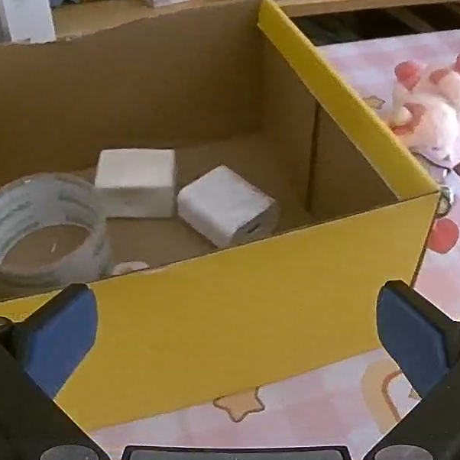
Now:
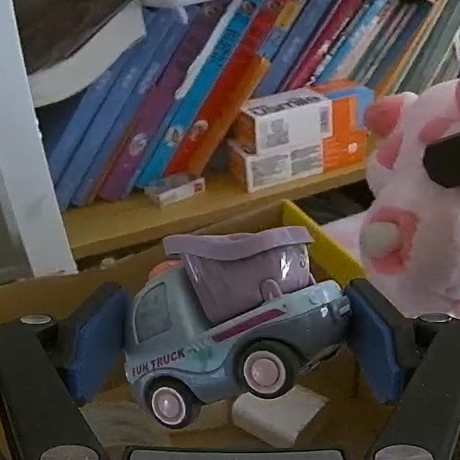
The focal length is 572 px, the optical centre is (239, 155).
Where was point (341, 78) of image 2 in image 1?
out of view
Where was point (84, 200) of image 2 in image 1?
out of view
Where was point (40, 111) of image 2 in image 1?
out of view
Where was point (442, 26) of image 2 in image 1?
out of view
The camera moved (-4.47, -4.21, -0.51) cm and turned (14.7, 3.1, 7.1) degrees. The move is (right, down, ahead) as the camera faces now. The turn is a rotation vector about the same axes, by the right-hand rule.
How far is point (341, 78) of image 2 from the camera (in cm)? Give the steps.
In image 1: out of view, so can't triangulate
Depth by eye ~ 64.5 cm
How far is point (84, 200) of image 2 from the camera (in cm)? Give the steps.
In image 1: out of view, so can't triangulate
Depth by eye ~ 57.5 cm
